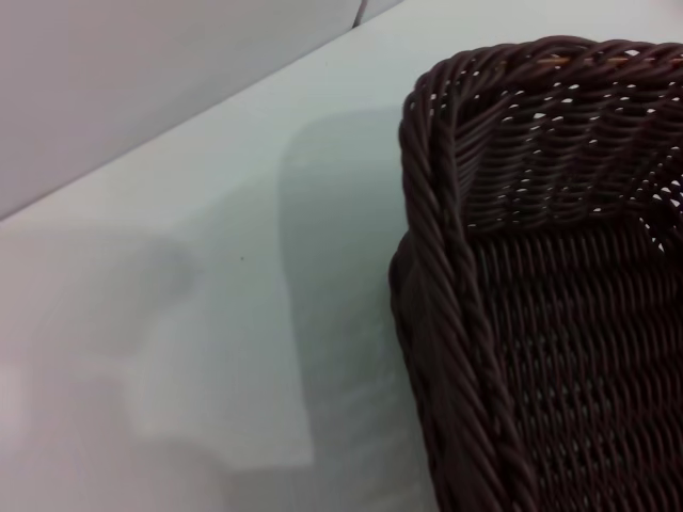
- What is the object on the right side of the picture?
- It is a dark brown basket.
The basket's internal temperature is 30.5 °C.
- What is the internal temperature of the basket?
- The internal temperature of the basket is 30.5 °C.
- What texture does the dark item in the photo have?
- It has a woven, wicker-like texture with a twisted, braided rim.
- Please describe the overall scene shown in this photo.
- An empty, dark brown woven basket rests on a plain, pale surface and extends beyond the edge of the frame. Soft shadows fall across the surface to its left, and a whitish vertical or raised panel borders the surface at the upper left.
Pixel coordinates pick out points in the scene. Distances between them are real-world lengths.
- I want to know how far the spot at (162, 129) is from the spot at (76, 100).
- 5.7 cm.
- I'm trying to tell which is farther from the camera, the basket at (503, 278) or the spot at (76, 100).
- The basket at (503, 278).
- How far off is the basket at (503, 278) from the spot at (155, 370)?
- 15.5 cm.
